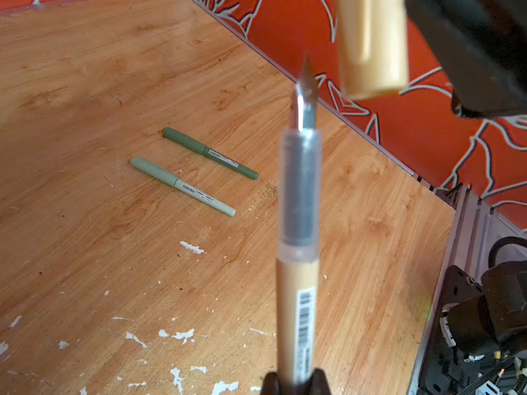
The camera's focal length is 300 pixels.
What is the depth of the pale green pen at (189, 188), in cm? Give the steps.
True size ≈ 13.9 cm
Endpoints: (131, 159), (235, 211)
Size in the image = √((235 − 131)² + (211 − 159)²) = 116 px
Depth = focal length × true size / size in the image = 300 × 13.9 / 116 = 35.9 cm
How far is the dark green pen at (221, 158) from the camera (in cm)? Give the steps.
True size ≈ 14.1 cm
Endpoints: (163, 129), (257, 176)
Size in the image = √((257 − 163)² + (176 − 129)²) = 105 px
Depth = focal length × true size / size in the image = 300 × 14.1 / 105 = 40.3 cm
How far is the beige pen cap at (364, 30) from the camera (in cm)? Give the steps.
True size ≈ 1.3 cm
Endpoints: (337, 32), (406, 29)
Size in the image = √((406 − 337)² + (32 − 29)²) = 69 px
Depth = focal length × true size / size in the image = 300 × 1.3 / 69 = 5.7 cm
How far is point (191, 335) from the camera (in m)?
0.30
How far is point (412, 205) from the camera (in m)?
0.52
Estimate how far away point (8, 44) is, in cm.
39.0
